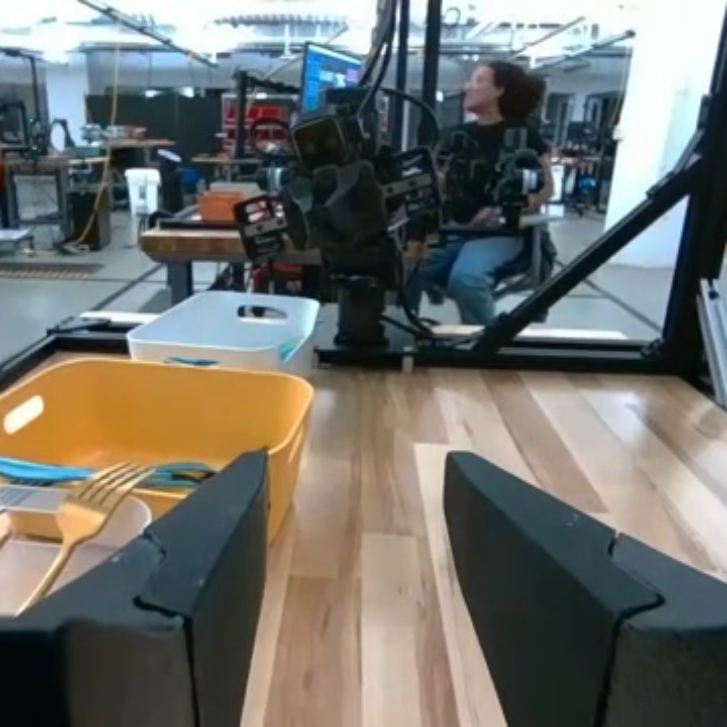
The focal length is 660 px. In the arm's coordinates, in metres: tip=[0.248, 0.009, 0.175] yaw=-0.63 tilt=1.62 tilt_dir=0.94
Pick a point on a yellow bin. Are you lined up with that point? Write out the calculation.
Yellow bin: at (101, 412)
Spot straight below the gripper: below the image
Gap right in the image ~ -0.172 m
Gap up in the image ~ 0.389 m
Image right, in the arm's axes = (cos(yaw), sin(yaw)) = (cos(-0.63), sin(-0.63)) = (0.808, -0.589)
Image up, in the arm's axes = (-sin(yaw), cos(yaw)) = (0.589, 0.808)
Move = gap right * image right + gap up * image up = -0.172 * (0.808, -0.589) + 0.389 * (0.589, 0.808) = (0.090, 0.416) m
Goal = tip + move = (0.248, 0.009) + (0.090, 0.416) = (0.338, 0.425) m
Length of the move = sqrt(0.090**2 + 0.416**2) = 0.426 m
Lined up (within 0.02 m)? 0.426 >= 0.02, so no
